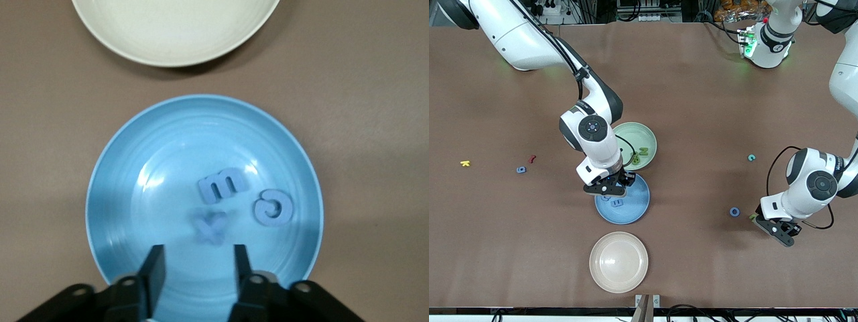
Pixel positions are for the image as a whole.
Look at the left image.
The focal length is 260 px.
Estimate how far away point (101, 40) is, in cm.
23.3
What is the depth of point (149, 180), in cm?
25.0
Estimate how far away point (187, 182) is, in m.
0.248
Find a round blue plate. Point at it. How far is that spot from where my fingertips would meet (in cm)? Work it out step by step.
Where the fingertips would meet: at (199, 256), depth ≈ 16.4 cm
Round blue plate: at (134, 168), depth ≈ 24.7 cm
Forward = object depth - fingertip depth = 24.7 - 16.4 = 8.3 cm
Right of the fingertips ≈ -6.7 cm
Down from the fingertips ≈ -5.3 cm
Total distance = √(forward² + right² + down²) = √(8.3² + (-6.7)² + (-5.3)²) = 11.9 cm
